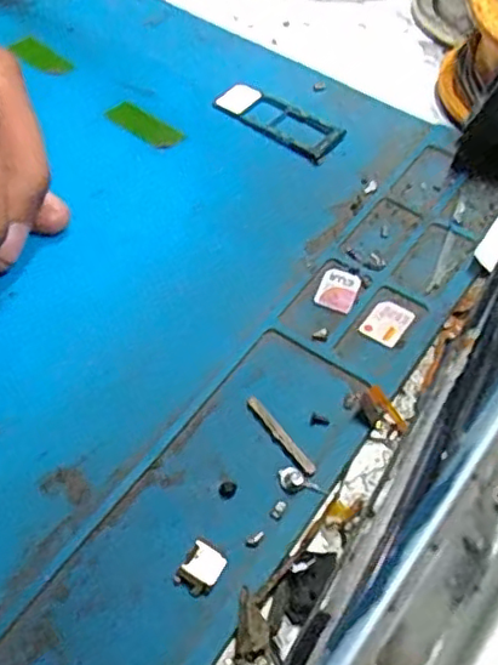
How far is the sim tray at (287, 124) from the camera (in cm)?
20.2
